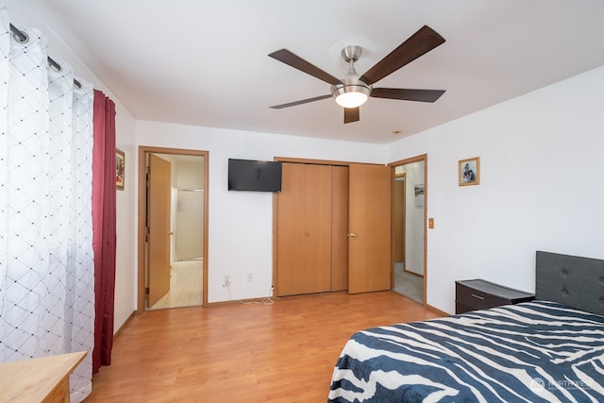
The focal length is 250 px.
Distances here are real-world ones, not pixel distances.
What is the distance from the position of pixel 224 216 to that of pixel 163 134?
52.2 inches

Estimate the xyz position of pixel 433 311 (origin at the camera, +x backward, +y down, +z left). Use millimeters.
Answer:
(-3279, 1448, -1726)

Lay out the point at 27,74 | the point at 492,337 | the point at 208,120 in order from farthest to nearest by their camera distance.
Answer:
1. the point at 208,120
2. the point at 492,337
3. the point at 27,74

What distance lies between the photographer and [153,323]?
9.58ft

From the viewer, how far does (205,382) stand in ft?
6.30

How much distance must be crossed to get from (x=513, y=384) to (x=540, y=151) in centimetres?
208

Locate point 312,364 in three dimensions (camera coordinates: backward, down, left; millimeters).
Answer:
(-2156, 1408, -94)

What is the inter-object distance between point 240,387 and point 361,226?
274 centimetres

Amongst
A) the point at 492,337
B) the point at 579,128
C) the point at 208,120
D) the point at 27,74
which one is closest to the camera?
the point at 27,74

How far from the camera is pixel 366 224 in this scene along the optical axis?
4.02 metres

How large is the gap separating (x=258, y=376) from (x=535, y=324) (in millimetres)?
2038

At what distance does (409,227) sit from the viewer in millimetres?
5516

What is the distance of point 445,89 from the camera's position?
2.24 meters

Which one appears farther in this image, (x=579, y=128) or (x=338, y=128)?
(x=338, y=128)

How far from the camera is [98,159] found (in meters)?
1.83

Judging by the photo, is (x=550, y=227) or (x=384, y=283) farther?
(x=384, y=283)

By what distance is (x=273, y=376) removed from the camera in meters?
2.01

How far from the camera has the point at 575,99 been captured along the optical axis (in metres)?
2.01

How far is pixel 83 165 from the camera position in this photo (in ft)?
5.47

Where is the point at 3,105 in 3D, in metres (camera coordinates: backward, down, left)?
(-1.05, -0.40, 1.25)

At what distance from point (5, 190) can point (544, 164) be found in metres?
3.62

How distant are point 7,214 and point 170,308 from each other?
2678 mm
